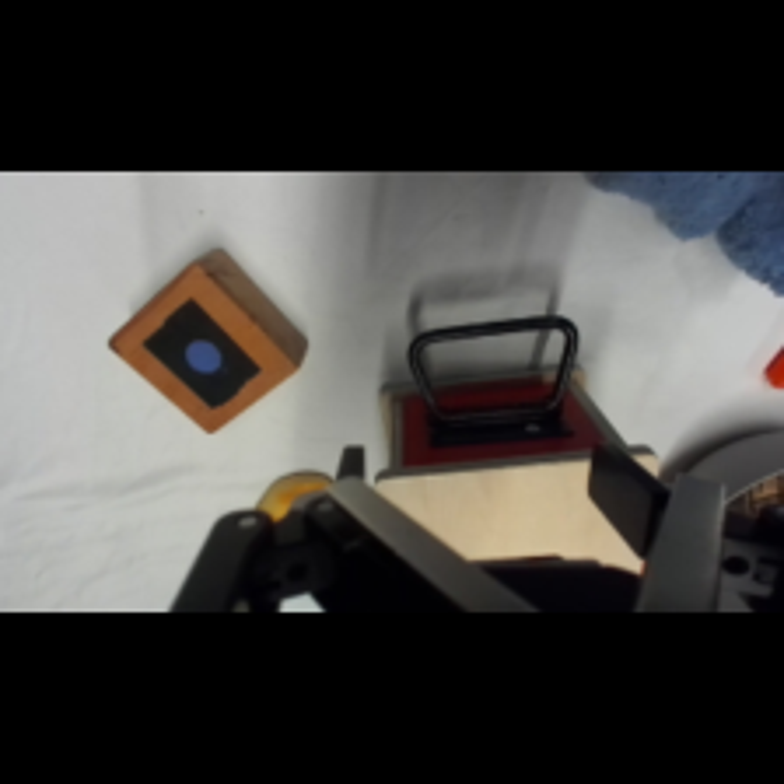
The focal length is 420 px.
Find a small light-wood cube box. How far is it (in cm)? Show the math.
Pixel: (211, 341)
Endpoints: (162, 391), (265, 296)
Size in the image = sqrt((265 - 162)^2 + (391 - 296)^2) = 140 px
Real size: about 9.6 cm
Distance from the camera = focal length * real size / size in the image = 420 * 9.6 / 140 = 28.8 cm
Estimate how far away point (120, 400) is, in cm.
33.6
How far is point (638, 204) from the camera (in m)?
0.27
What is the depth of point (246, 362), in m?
0.28
